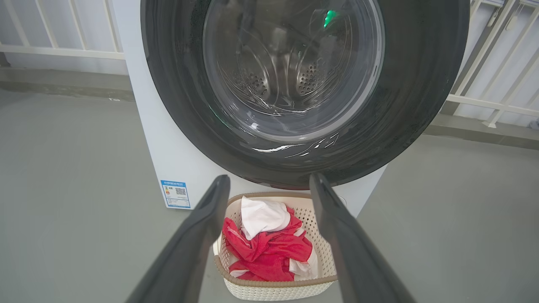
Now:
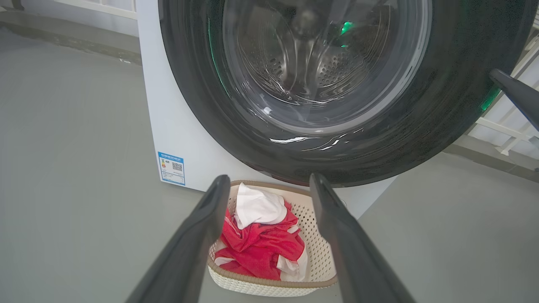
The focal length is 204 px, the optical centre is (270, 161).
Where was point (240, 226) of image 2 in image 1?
[248, 237]
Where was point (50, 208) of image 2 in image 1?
[64, 250]
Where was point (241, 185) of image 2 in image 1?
[244, 198]
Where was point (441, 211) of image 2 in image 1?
[440, 191]
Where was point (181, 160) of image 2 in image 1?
[183, 184]
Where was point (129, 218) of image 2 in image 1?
[141, 248]
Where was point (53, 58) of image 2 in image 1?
[45, 107]
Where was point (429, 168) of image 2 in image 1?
[421, 152]
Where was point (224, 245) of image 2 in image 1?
[236, 259]
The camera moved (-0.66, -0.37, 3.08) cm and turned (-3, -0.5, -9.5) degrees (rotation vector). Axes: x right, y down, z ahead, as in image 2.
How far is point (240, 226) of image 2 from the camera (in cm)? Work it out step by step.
Same point in image 1: (248, 237)
Lens distortion: small
Corrected for the turn = (248, 237) rotated by (3, 0.5, 9.5) degrees = (239, 221)
Shift in y = 221 - 226 = -5 px, too small to triangulate
Depth by eye ≈ 48.2 cm
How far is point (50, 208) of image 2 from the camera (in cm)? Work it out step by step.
Same point in image 1: (64, 250)
Lens distortion: too large to triangulate
Depth by eye ≈ 45.1 cm
